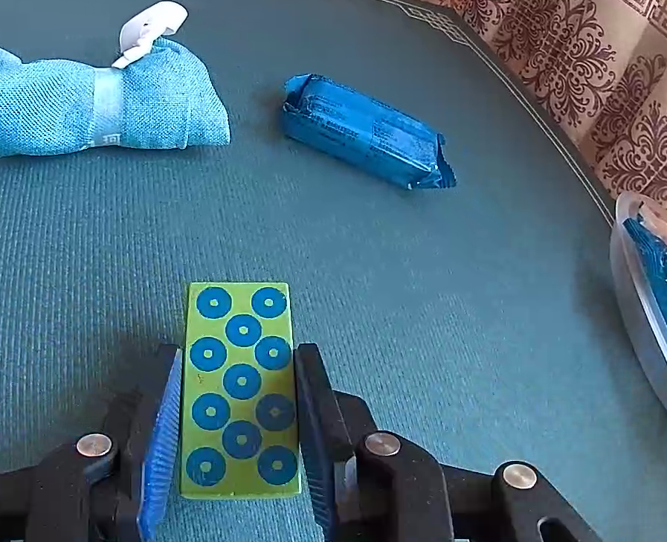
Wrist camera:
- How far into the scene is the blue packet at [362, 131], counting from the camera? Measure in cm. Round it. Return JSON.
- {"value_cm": 22}
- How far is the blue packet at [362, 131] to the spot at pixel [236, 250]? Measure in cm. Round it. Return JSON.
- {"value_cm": 9}
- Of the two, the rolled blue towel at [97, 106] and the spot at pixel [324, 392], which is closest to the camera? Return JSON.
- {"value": "spot at pixel [324, 392]"}
